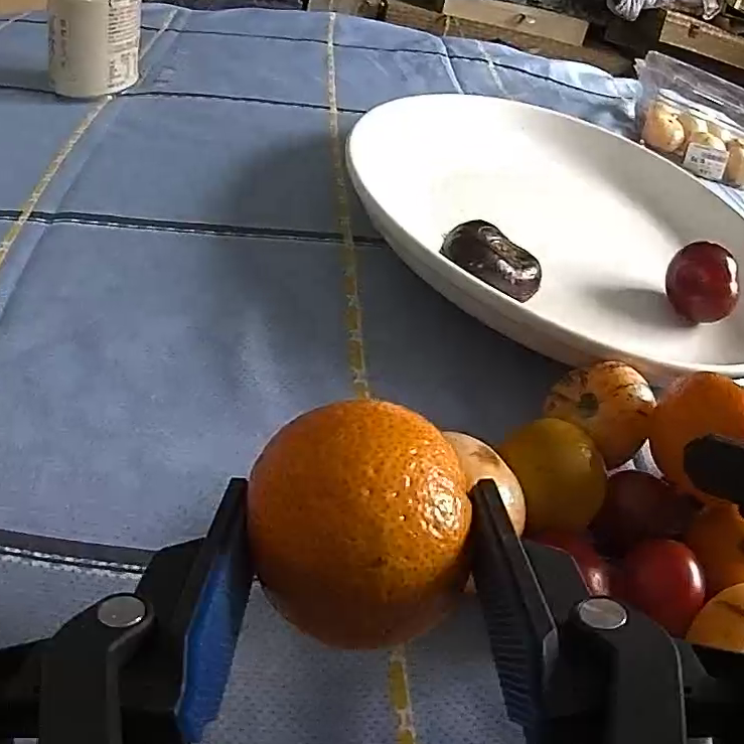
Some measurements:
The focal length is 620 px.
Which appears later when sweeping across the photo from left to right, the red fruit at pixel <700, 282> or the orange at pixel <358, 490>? the red fruit
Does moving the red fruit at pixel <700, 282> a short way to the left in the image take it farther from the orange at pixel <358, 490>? no
